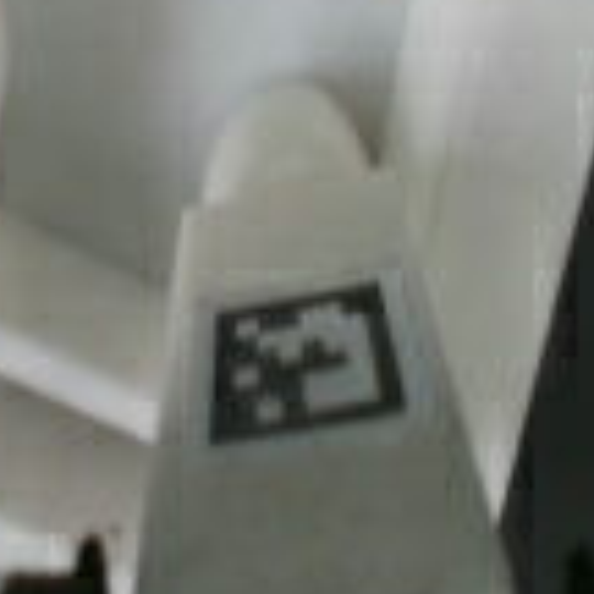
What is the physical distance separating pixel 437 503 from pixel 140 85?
0.283ft

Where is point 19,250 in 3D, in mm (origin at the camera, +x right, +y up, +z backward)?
(-47, 4, -146)

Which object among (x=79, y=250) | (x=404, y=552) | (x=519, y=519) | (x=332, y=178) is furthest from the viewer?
(x=519, y=519)

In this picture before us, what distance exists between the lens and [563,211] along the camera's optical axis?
128 mm

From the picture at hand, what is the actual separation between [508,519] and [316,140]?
0.066 m

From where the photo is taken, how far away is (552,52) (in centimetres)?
12.3

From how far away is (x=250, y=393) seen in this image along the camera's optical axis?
9.1cm

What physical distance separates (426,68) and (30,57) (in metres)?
0.066

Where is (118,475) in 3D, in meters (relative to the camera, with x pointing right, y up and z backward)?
(-0.030, -0.017, -0.147)

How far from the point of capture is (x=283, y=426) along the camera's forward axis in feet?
0.285

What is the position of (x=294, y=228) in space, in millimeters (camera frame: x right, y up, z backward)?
(0, 5, -115)

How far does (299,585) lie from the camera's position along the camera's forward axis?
0.072 m

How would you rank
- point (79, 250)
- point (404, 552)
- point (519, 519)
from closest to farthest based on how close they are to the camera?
point (404, 552) → point (79, 250) → point (519, 519)

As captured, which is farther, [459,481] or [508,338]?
[508,338]

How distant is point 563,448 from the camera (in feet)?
0.562

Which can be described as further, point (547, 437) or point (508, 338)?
point (547, 437)

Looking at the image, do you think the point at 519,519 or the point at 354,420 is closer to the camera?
the point at 354,420

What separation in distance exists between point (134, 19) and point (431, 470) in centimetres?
8.4

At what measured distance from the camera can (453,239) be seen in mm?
129

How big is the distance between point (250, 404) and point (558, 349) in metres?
0.094

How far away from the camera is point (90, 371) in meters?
0.136

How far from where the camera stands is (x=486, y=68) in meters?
0.123
